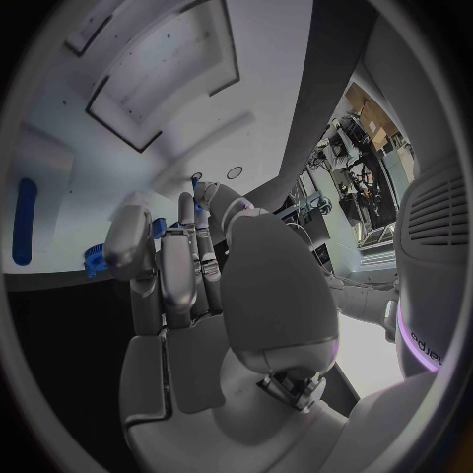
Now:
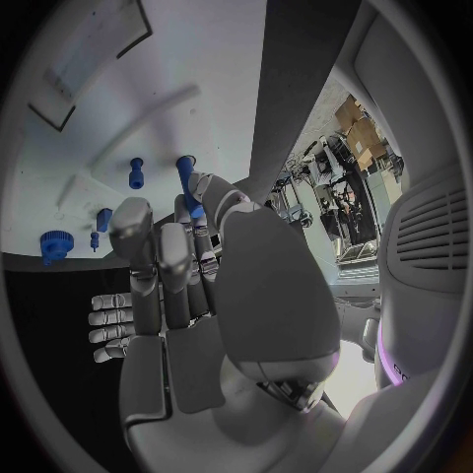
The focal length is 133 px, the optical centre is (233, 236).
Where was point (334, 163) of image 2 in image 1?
[349, 145]
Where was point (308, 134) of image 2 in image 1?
hidden
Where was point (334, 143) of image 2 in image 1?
[347, 124]
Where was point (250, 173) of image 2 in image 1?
[279, 173]
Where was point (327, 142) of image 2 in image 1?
[340, 124]
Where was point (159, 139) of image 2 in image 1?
[218, 156]
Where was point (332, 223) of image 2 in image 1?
[351, 207]
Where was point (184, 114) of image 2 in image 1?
[240, 135]
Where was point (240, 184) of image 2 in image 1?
[271, 183]
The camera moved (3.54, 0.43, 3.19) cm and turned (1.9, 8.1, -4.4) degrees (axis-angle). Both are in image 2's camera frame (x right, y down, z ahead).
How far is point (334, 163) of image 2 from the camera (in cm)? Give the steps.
In image 1: (349, 145)
Lens distortion: too large to triangulate
Depth ≈ 189.3 cm
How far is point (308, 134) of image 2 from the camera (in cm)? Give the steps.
In image 1: hidden, so can't triangulate
Depth ≈ 177.9 cm
